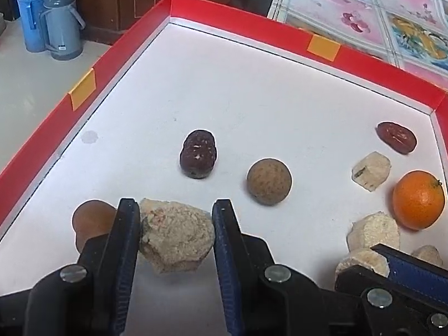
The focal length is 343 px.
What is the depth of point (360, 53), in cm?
24.3
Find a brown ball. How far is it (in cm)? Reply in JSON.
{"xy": [269, 180], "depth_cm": 15.8}
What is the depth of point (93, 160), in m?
0.179
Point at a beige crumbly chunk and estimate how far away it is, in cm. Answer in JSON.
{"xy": [175, 237], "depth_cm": 11.1}
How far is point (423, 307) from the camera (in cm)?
8.0
